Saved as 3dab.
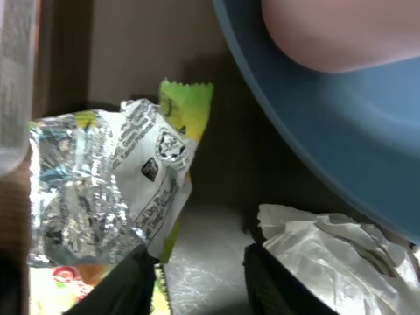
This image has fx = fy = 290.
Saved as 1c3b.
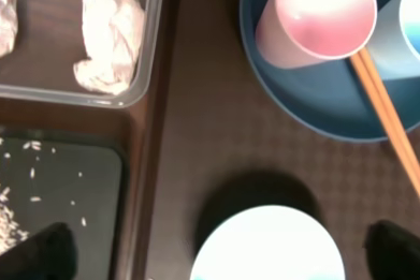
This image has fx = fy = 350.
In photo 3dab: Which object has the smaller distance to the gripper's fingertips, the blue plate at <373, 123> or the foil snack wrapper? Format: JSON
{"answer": "foil snack wrapper"}
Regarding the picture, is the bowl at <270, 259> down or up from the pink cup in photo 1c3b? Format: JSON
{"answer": "down"}
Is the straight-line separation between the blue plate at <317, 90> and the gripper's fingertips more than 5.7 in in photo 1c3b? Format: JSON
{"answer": true}
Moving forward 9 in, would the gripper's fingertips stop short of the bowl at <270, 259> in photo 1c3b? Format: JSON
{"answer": false}
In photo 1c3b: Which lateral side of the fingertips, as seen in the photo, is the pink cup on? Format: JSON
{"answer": "right"}
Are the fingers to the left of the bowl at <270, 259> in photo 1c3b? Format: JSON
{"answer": true}
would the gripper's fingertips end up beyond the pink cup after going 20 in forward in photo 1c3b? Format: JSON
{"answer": true}
